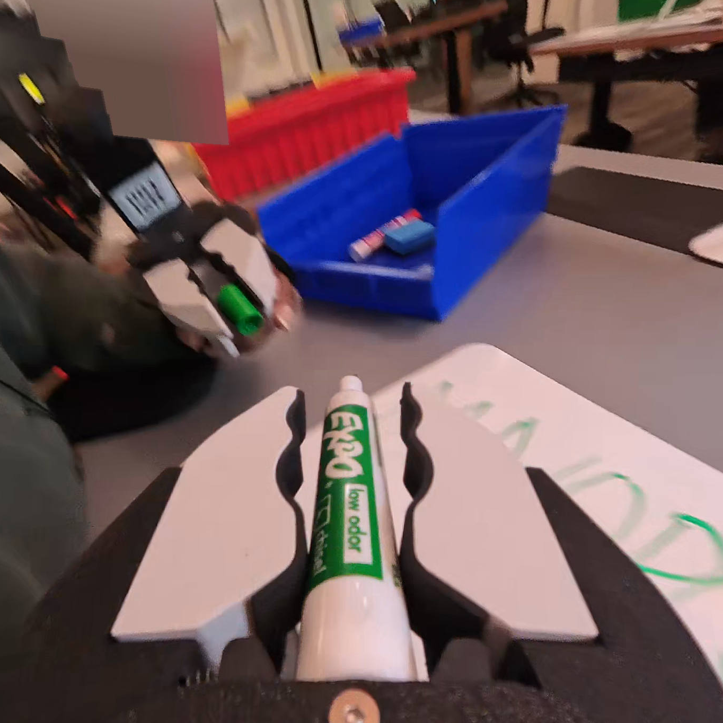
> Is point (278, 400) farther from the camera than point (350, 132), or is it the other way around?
point (350, 132)
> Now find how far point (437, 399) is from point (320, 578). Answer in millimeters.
63
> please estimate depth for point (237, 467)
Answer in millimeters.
91
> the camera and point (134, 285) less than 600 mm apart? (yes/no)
Yes
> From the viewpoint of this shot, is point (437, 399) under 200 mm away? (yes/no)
Yes
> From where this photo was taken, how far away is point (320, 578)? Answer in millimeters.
67
